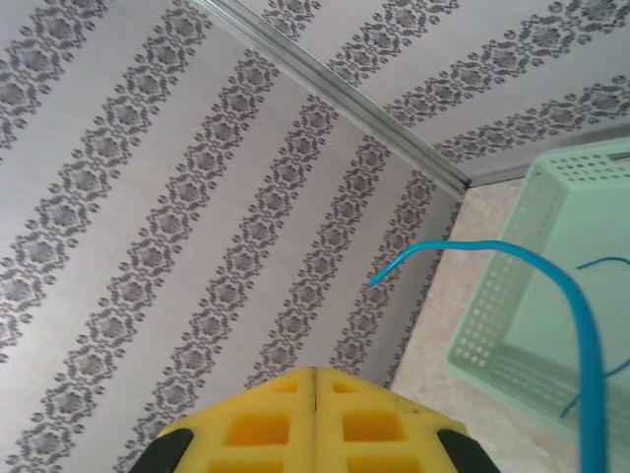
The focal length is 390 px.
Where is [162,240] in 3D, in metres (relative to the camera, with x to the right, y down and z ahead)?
(-0.243, 0.000, 0.616)

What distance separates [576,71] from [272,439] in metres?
0.60

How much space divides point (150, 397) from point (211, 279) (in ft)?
0.68

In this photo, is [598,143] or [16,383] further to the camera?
[16,383]

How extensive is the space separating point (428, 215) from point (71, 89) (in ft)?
2.23

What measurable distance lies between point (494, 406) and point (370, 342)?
0.28 metres

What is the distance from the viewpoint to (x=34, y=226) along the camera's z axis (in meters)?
0.55

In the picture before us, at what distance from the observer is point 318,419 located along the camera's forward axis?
0.07m

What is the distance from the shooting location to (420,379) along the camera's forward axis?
2.146 feet

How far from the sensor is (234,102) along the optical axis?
2.187 feet

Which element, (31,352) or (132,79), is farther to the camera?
(132,79)

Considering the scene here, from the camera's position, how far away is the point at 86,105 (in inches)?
22.63

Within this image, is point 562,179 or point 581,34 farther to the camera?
point 562,179

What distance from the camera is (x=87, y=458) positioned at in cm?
56.7

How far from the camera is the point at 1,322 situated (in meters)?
0.53

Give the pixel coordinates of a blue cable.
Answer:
(587, 373)

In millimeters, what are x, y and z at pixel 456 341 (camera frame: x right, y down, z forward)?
(192, 137, 524)

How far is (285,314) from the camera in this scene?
2.290 feet
